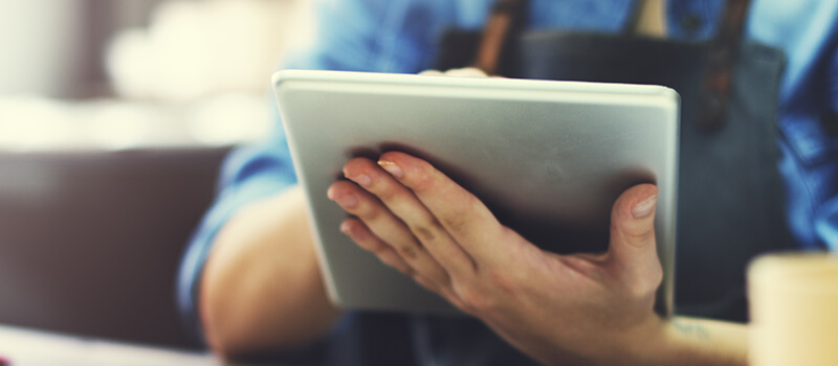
the tablet at pixel (487, 155) major axis length	22.5 centimetres
the tablet at pixel (487, 155) z-depth	53.9 centimetres
